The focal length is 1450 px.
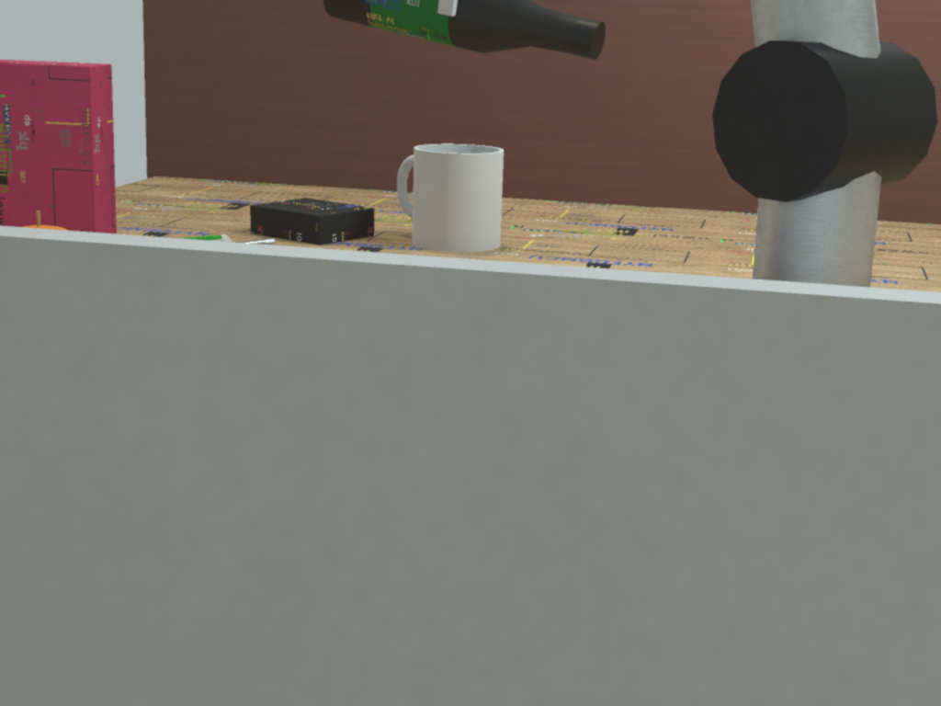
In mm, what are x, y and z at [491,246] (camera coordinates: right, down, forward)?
(19, -100, 1366)

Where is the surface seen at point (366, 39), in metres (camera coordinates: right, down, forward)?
(-0.123, -0.369, 1.709)

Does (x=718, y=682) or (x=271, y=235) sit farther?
(x=271, y=235)

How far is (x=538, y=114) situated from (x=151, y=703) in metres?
1.208

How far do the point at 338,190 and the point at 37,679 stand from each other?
119.9 centimetres

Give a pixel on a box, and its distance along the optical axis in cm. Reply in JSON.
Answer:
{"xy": [57, 145], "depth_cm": 106.2}

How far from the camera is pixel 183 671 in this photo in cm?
56.1

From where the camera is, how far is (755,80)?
0.919 meters

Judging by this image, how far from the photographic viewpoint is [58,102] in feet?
3.458

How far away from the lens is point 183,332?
1.731 feet

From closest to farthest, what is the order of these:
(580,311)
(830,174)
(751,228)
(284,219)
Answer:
(580,311), (830,174), (284,219), (751,228)

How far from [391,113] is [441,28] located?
57.3cm

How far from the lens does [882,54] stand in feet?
3.063

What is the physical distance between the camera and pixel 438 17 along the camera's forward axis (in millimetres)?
1149

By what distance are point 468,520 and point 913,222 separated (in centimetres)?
122.2

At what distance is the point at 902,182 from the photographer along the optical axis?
5.285ft

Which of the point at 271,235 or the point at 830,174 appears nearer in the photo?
the point at 830,174

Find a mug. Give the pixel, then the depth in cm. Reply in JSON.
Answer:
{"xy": [454, 197], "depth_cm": 133.8}

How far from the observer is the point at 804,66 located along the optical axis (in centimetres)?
89.2
